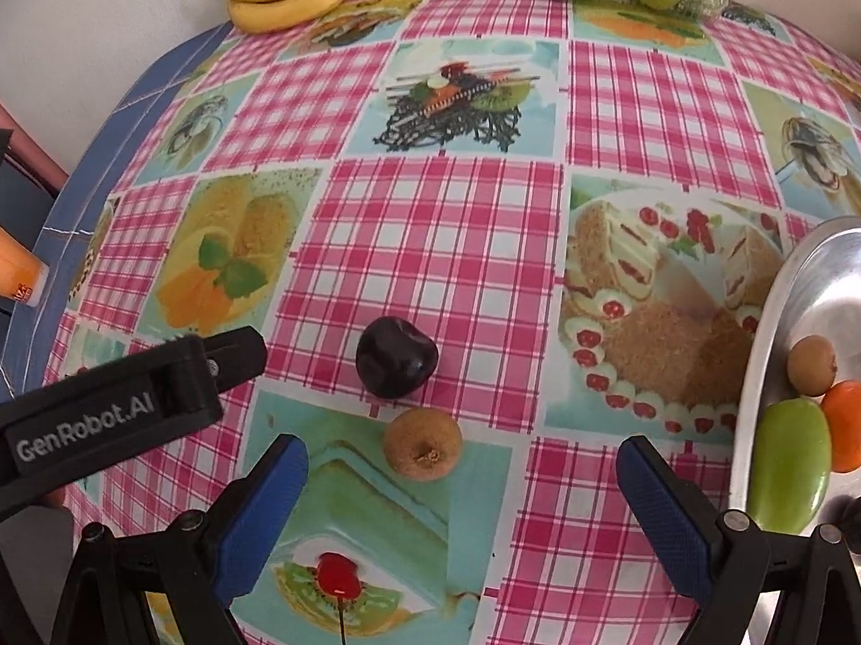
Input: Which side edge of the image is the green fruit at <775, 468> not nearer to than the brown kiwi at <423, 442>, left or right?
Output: Left.
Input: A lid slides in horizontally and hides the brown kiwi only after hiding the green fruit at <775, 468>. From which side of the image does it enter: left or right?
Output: Right.
